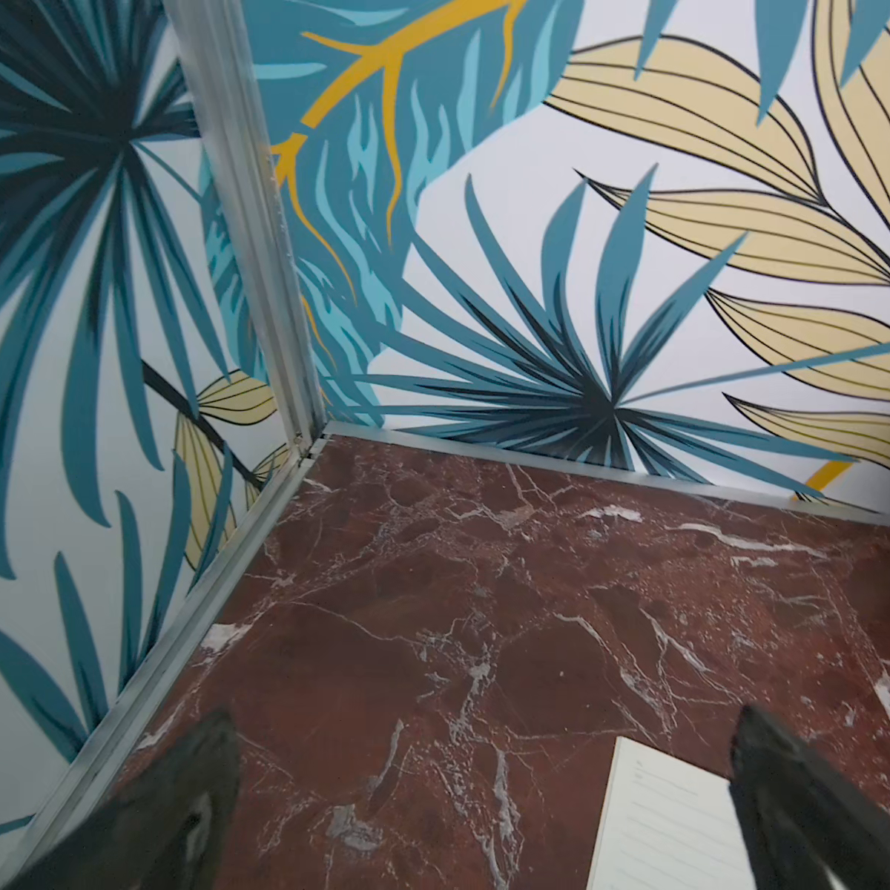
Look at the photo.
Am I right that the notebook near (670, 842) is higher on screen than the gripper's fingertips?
No.
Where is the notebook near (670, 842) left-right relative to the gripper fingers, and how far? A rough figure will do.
Around 10 centimetres right.
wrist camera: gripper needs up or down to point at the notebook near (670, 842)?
It's down.
